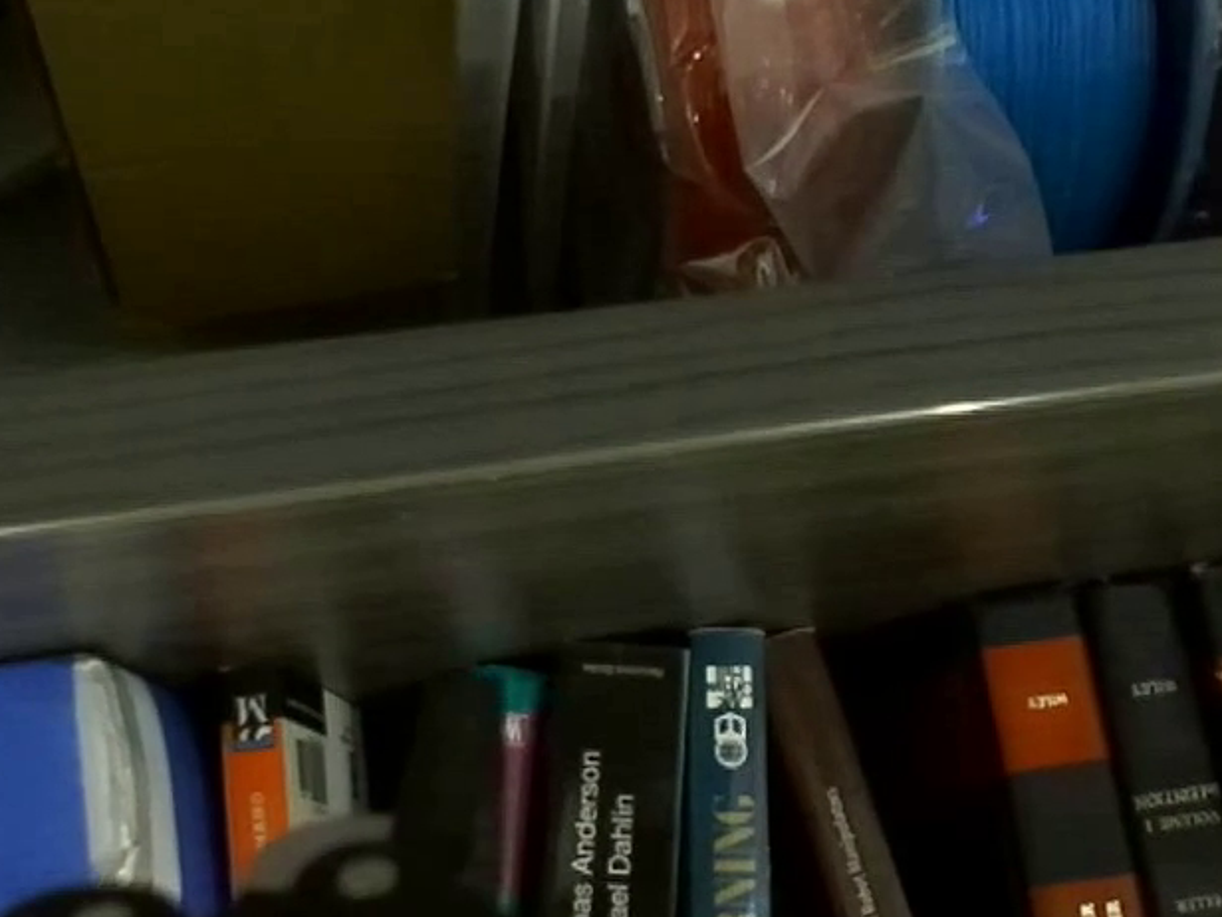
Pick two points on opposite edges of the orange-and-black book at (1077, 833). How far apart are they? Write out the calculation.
Actual span: about 2.8 cm
Edges: (1020, 845), (1121, 824)
Span in the image = sqrt((1121 - 1020)^2 + (845 - 824)^2) = 103 px
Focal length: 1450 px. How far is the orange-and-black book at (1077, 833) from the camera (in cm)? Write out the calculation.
Distance from the camera = focal length * actual span / span in the image = 1450 * 2.8 / 103 = 39.4 cm
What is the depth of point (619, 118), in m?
0.380
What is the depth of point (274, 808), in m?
0.333
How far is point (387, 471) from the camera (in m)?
0.217
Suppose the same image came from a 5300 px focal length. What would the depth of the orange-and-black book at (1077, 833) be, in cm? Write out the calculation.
Distance from the camera = focal length * actual span / span in the image = 5300 * 2.8 / 103 = 144.1 cm
